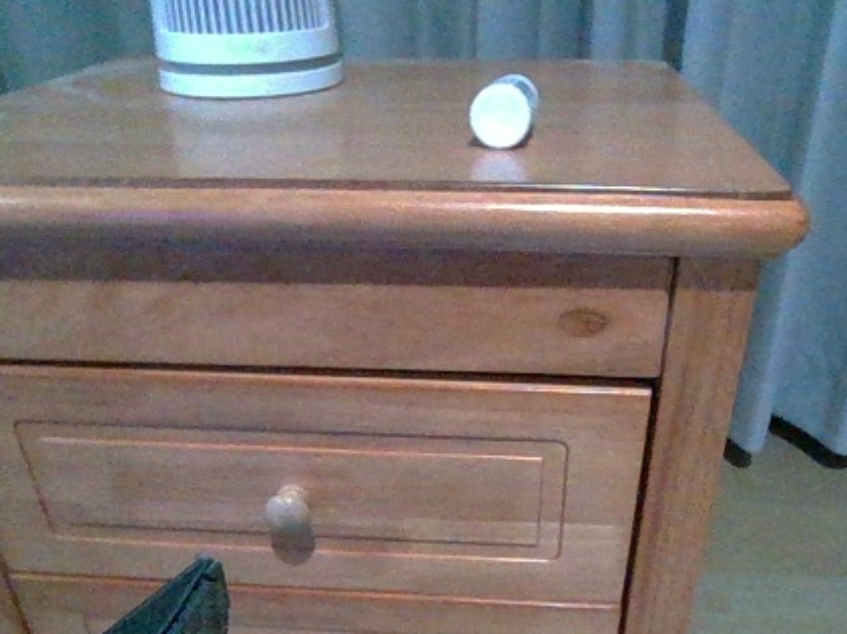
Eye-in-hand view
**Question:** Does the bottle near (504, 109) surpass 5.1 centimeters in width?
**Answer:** no

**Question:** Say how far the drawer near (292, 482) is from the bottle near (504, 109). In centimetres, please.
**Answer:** approx 22.0 centimeters

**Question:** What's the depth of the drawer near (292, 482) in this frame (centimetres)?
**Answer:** About 43.0 centimeters from the camera.

